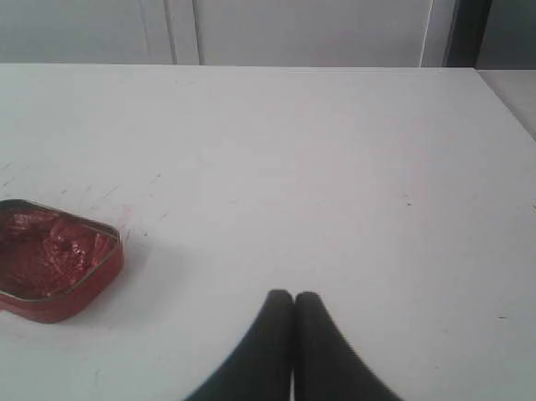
### How far must the arm move sideways so the gripper is aligned with the tin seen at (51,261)?
Left: 11.5 cm

### What distance separates the tin from the camera?
22.0 cm

